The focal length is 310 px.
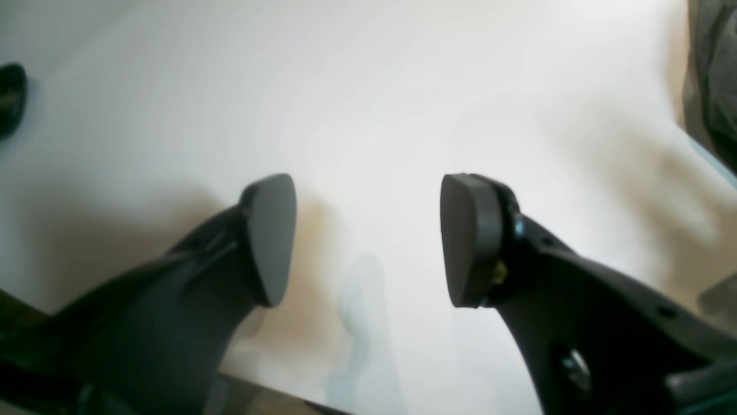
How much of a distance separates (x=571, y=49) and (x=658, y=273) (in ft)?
0.53

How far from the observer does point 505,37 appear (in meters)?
0.23

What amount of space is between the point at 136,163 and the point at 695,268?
1.212 ft

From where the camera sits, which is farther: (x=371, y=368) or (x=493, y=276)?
(x=371, y=368)

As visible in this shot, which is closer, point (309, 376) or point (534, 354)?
point (534, 354)

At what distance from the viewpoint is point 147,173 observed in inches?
8.29

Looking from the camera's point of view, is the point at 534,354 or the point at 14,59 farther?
the point at 14,59

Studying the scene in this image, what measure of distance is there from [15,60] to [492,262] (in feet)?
1.19

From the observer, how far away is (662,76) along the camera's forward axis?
216mm

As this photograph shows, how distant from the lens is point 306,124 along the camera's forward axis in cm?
21.6

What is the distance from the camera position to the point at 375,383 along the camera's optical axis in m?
0.18

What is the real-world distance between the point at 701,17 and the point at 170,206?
0.39m

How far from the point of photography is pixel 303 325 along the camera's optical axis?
0.19 metres

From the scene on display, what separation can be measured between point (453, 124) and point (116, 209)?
0.23 meters

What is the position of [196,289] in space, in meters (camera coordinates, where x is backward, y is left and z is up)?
(-0.067, 0.038, -0.017)

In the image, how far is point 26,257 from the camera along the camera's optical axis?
0.663ft

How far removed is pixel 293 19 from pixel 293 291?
0.639ft

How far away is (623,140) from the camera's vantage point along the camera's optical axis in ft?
0.69

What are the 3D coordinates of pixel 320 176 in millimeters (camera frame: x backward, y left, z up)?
(-210, 36, 23)

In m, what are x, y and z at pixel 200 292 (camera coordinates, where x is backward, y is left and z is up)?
(-0.068, 0.038, -0.018)

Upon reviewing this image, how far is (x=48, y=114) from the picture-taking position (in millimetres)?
222
